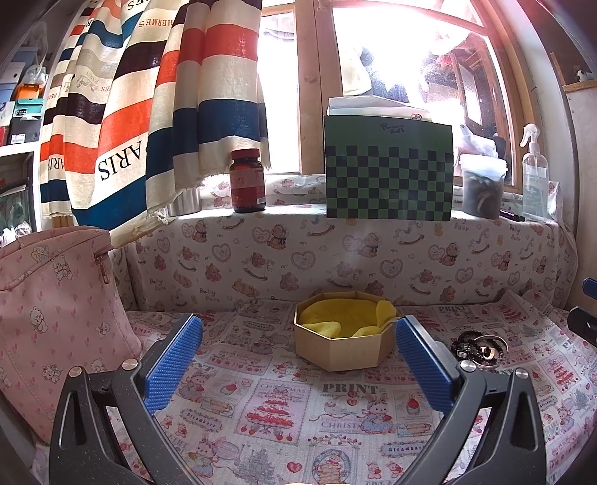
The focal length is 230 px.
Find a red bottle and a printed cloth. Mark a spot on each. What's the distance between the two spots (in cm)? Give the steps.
Red bottle: at (247, 182), depth ≈ 34.0 cm
Printed cloth: at (252, 413), depth ≈ 15.9 cm
Gap across the image ≈ 24.9 cm
Depth gap = 34.0 - 15.9 = 18.1 cm
Distance = √(gap across the image² + depth gap²) = √(24.9² + 18.1²) = 30.8 cm
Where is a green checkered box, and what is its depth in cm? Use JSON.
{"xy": [386, 167], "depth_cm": 25.5}
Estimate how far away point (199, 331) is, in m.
0.100
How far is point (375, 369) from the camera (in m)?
0.209
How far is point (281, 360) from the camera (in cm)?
24.0
